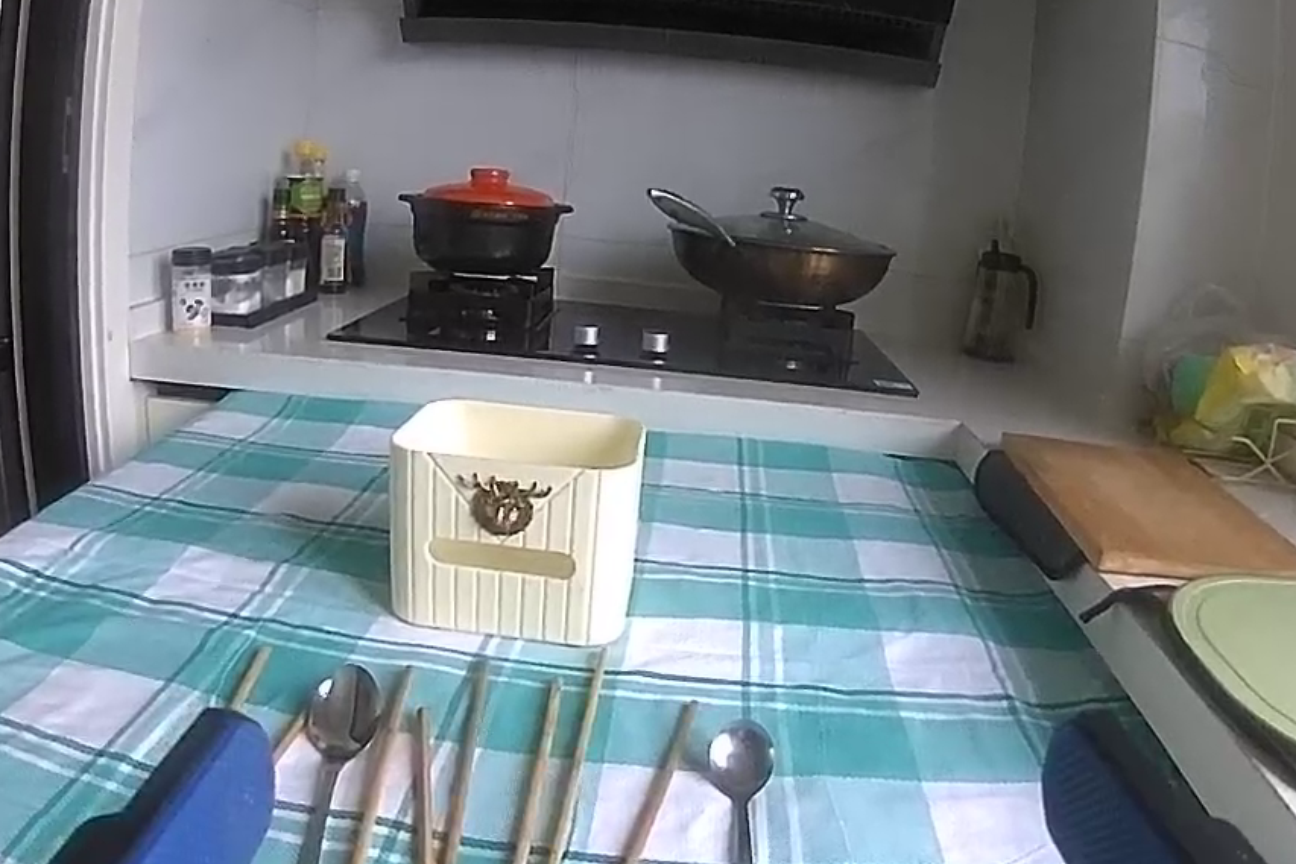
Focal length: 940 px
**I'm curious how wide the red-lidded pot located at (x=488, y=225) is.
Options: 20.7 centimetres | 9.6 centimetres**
20.7 centimetres

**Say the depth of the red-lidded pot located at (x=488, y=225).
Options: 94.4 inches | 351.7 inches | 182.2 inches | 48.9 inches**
48.9 inches

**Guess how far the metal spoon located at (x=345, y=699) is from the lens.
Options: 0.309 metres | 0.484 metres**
0.484 metres

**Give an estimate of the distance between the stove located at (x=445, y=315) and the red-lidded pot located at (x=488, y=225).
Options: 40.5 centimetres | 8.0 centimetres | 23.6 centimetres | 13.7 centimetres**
13.7 centimetres

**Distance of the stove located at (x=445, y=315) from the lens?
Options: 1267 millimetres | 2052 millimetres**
1267 millimetres

